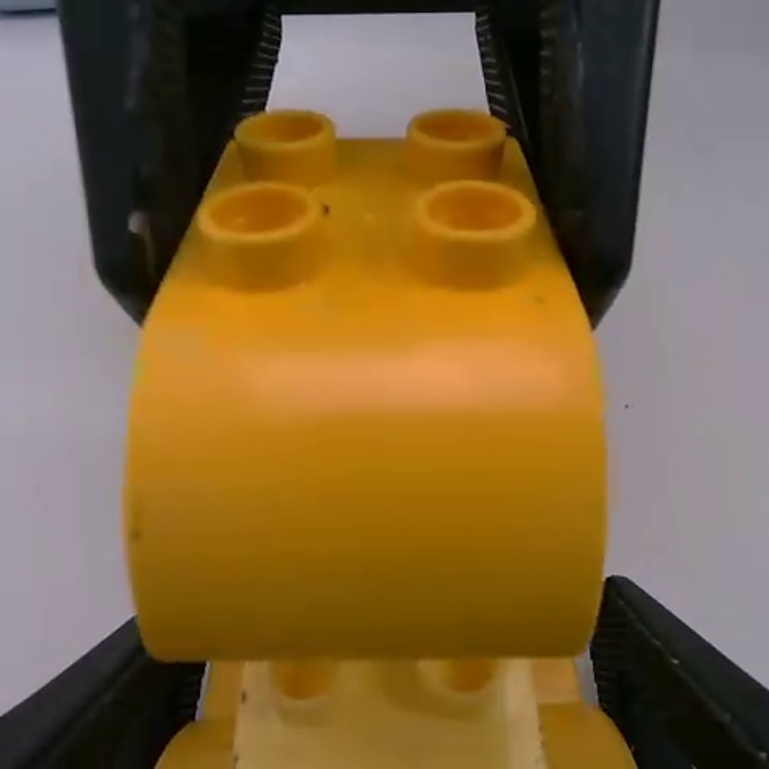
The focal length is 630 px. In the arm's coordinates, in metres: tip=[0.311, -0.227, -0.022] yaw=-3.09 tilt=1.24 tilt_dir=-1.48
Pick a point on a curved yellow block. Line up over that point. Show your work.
Curved yellow block: at (369, 483)
Going straight down, the gripper lands at: (399, 617)
Offset right in the picture ≈ 0.004 m
Offset up in the picture ≈ -0.017 m (measured in the arm's xy plane; from this camera angle, the point appears above the landing spot)
Picture right, in the arm's axes = (cos(yaw), sin(yaw)) = (cos(-3.09), sin(-3.09)) = (-0.999, -0.052)
Picture up, in the arm's axes = (-sin(yaw), cos(yaw)) = (0.052, -0.999)
Move = offset right · picture right + offset up · picture up = 0.004 · (-0.999, -0.052) + (-0.017) · (0.052, -0.999) = (-0.005, 0.017) m
New position = tip + move = (0.311, -0.227) + (-0.005, 0.017) = (0.306, -0.210) m
Distance to move = √((-0.005)² + 0.017²) = 0.018 m
Lined up before the move (within 0.02 m)? 0.018 < 0.02, so yes
